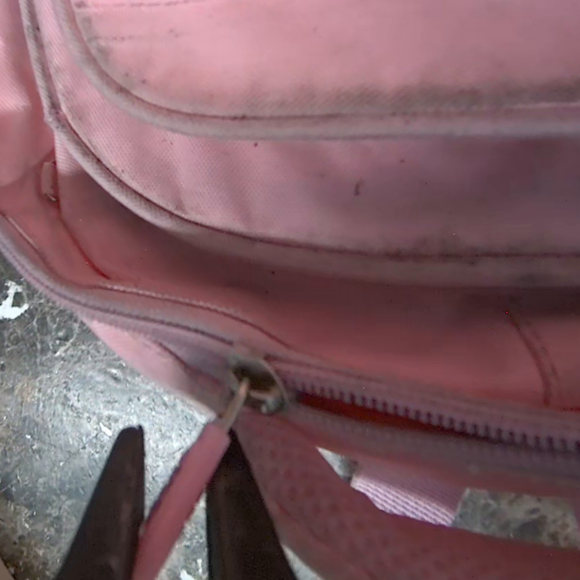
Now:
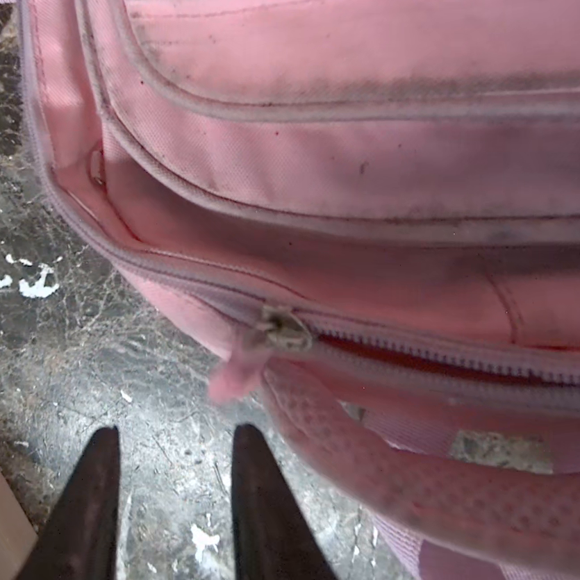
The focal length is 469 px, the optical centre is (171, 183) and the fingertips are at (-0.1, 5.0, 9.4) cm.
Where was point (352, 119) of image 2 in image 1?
[345, 136]
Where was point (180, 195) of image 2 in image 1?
[143, 217]
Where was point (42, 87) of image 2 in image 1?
out of view
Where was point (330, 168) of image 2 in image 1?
[319, 187]
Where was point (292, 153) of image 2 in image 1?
[273, 169]
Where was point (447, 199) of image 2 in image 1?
[462, 229]
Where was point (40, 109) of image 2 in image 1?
out of view
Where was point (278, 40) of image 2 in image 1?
[253, 35]
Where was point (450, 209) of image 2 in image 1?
[465, 243]
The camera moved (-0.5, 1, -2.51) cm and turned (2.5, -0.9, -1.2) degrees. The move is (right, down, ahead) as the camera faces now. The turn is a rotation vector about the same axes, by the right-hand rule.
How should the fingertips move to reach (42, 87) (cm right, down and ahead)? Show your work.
Match in image 1: out of view, so can't triangulate
Depth ≈ 17.6 cm
Right of the camera ≈ -4.8 cm
Down from the camera ≈ -3.4 cm
From the fingertips = (right, down, depth) - fingertips = (-4.8, -3.4, 17.6) - (-0.1, 5.0, 9.4) = (-4.7, -8.4, 8.2) cm
Between the fingers? no
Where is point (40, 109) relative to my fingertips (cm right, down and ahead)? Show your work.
Match in image 1: out of view, so can't triangulate
Depth ≈ 17.6 cm
Right of the camera ≈ -4.9 cm
Down from the camera ≈ -2.6 cm
From the fingertips = (right, down, depth) - fingertips = (-4.9, -2.6, 17.6) - (-0.1, 5.0, 9.4) = (-4.8, -7.6, 8.2) cm
Between the fingers? no
